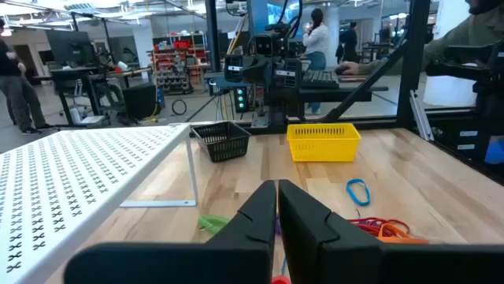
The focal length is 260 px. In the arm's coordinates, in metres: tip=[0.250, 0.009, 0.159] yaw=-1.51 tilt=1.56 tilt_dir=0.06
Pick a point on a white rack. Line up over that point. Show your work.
White rack: pixel (72, 173)
Where the gripper would land: below the picture
Gap right in the picture ~ -0.196 m
Gap up in the picture ~ 0.131 m
Picture right, in the arm's axes = (cos(yaw), sin(yaw)) = (cos(-1.51), sin(-1.51)) = (0.061, -0.998)
Picture up, in the arm's axes = (-sin(yaw), cos(yaw)) = (0.998, 0.061)
Move = gap right * picture right + gap up * picture up = -0.196 * (0.061, -0.998) + 0.131 * (0.998, 0.061) = (0.119, 0.204) m
Target = tip + move = (0.250, 0.009) + (0.119, 0.204) = (0.369, 0.213) m
Length of the move = sqrt(0.119**2 + 0.204**2) = 0.236 m
Lined up to begin with (within 0.02 m)? 0.236 >= 0.02, so no
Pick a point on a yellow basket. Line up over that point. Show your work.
Yellow basket: pixel (320, 142)
Where the gripper would land: below the picture
Gap right in the picture ~ 0.119 m
Gap up in the picture ~ 0.408 m
Picture right, in the arm's axes = (cos(yaw), sin(yaw)) = (cos(-1.51), sin(-1.51)) = (0.061, -0.998)
Picture up, in the arm's axes = (-sin(yaw), cos(yaw)) = (0.998, 0.061)
Move = gap right * picture right + gap up * picture up = 0.119 * (0.061, -0.998) + 0.408 * (0.998, 0.061) = (0.414, -0.094) m
Target = tip + move = (0.250, 0.009) + (0.414, -0.094) = (0.664, -0.085) m
Length of the move = sqrt(0.414**2 + (-0.094)**2) = 0.425 m
Lined up to begin with (within 0.02 m)? 0.425 >= 0.02, so no
